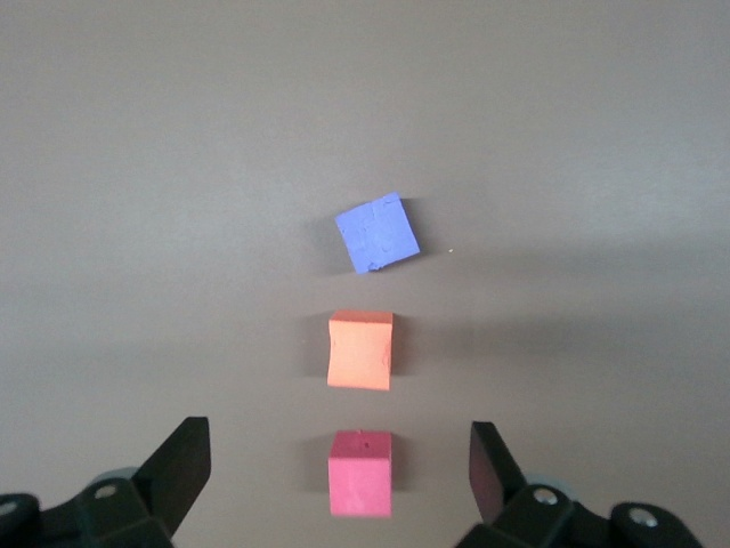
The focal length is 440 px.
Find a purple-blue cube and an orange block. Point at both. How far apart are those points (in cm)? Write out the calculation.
Purple-blue cube: pixel (379, 232), depth ~ 39.9 cm
Orange block: pixel (359, 351), depth ~ 40.9 cm
Offset in the image plane ~ 11.0 cm
Depth offset = 40.9 - 39.9 = 1.0 cm
Total distance = sqrt(offset in the image plane**2 + depth offset**2) = sqrt(11.0**2 + 1.0**2) = 11.0 cm
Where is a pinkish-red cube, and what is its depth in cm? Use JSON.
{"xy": [359, 473], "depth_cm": 42.4}
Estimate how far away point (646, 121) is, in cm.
43.2
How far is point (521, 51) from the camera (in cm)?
43.2
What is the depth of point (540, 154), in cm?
44.1
